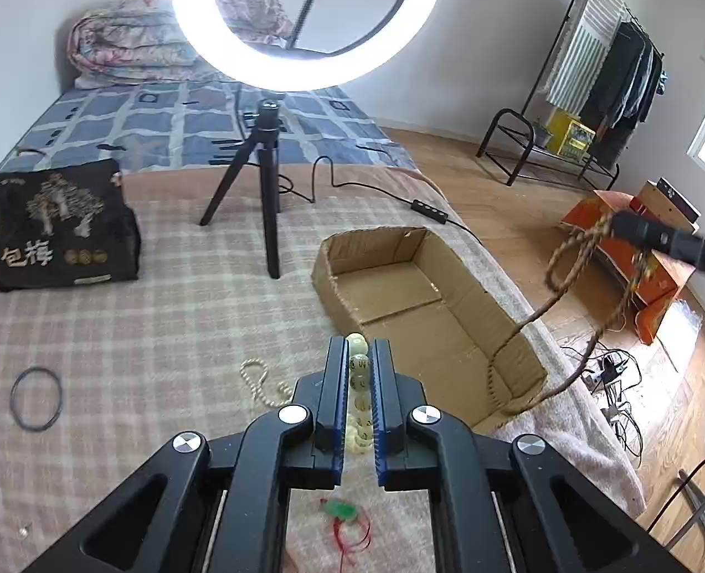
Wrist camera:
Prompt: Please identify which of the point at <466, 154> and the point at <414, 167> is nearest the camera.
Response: The point at <414, 167>

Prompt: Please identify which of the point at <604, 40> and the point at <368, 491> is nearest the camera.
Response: The point at <368, 491>

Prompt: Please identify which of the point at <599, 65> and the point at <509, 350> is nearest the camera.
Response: The point at <509, 350>

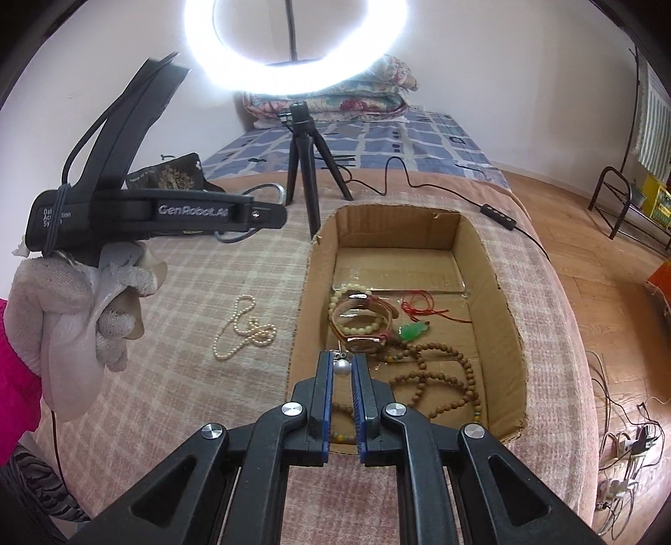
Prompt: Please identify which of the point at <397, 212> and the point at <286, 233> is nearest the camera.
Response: The point at <397, 212>

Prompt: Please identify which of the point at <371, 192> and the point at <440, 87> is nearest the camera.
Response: The point at <371, 192>

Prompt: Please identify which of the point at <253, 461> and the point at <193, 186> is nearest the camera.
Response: The point at <253, 461>

